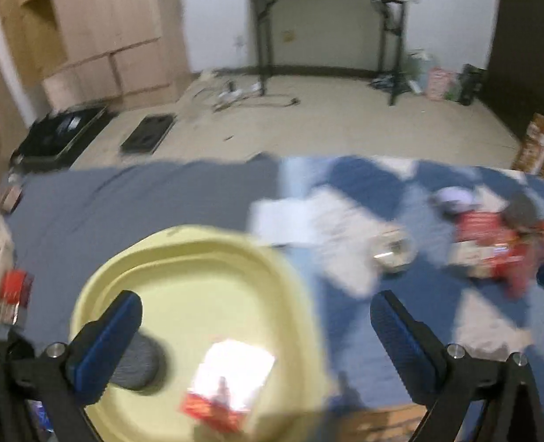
[INFO] point [144, 187] camera distance: 38.9 cm
[INFO] nearer to lens (point [345, 203] / point [171, 76]): Point [345, 203]
[INFO] point [242, 201] observed depth: 36.8 cm
[INFO] which nearer point [400, 42] or point [221, 249]: Point [221, 249]
[INFO] distance from camera to point [55, 93]: 132.8 cm
[INFO] point [345, 203] distance from point [400, 42]: 153.7 cm
[INFO] line length point [171, 76] to point [144, 187]: 143.5 cm
